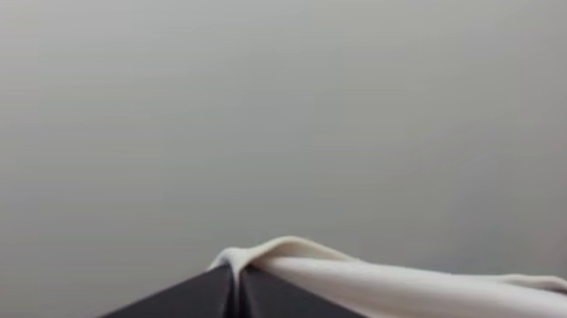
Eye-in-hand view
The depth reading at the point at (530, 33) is 29.1 inches.
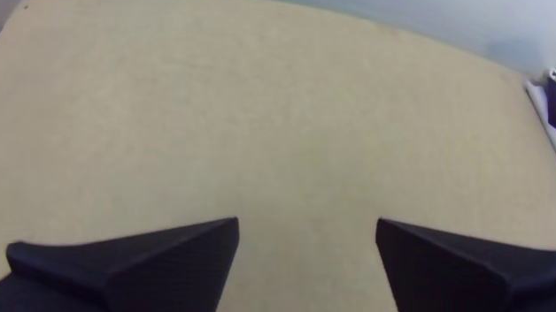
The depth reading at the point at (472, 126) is 15.3 inches.
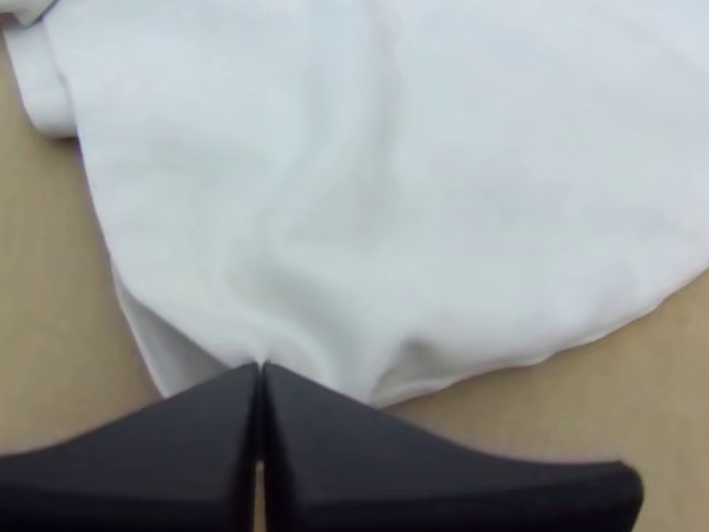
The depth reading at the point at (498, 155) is 7.8 inches.
